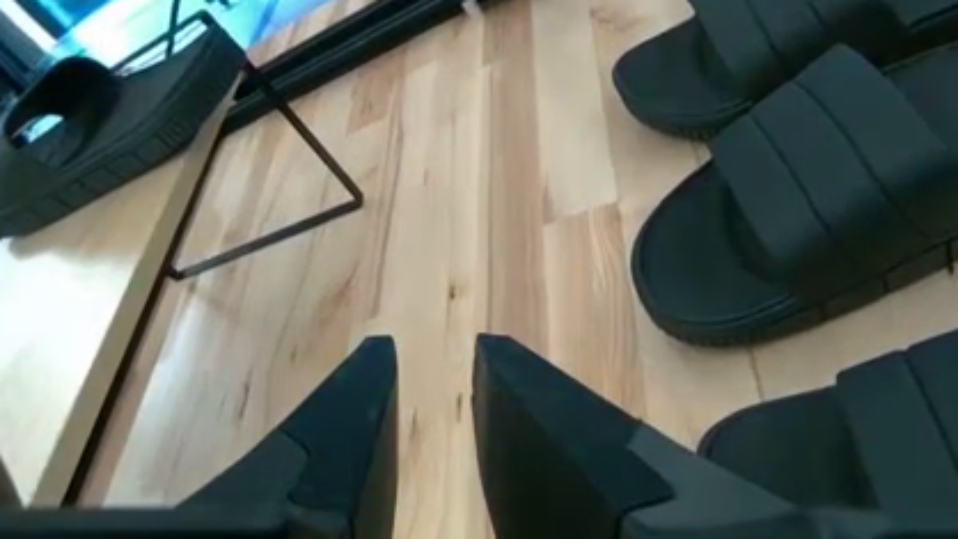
If the black slide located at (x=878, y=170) were pushed directly toward the centre of the photo, which way would it move in the image, left or right?
[A] right
[B] left
B
Drag the black slide horizontally toward the nearest side edge of the frame. Which of its sides is at the back, left or right?
[A] left
[B] right
A
